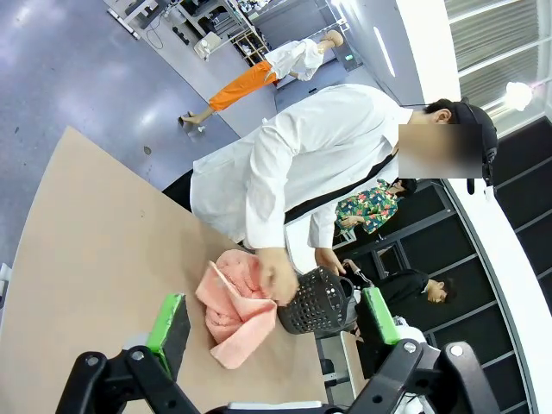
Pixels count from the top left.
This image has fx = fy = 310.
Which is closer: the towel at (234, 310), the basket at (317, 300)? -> towel
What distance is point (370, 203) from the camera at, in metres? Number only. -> 2.872
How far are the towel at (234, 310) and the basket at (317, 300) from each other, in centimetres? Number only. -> 35.5
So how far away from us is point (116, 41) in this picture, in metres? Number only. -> 2.274
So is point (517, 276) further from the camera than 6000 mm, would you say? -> no
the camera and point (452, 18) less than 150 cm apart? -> no
